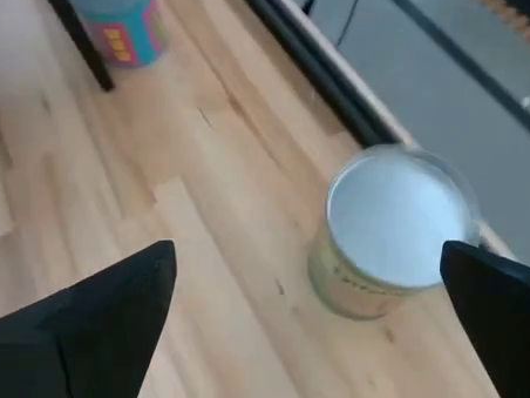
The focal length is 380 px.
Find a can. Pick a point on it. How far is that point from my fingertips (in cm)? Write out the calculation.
Where the fingertips would meet: at (315, 255), depth ≈ 10.9 cm
Can: at (400, 200), depth ≈ 17.7 cm
Ahead = object depth - fingertip depth = 17.7 - 10.9 = 6.8 cm
Right of the fingertips ≈ 4.6 cm
Down from the fingertips ≈ -1.4 cm
Distance = √(ahead² + right² + down²) = √(6.8² + 4.6² + (-1.4)²) = 8.3 cm
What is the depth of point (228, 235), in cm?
26.6
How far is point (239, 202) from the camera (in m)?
0.28
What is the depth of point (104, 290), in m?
0.07
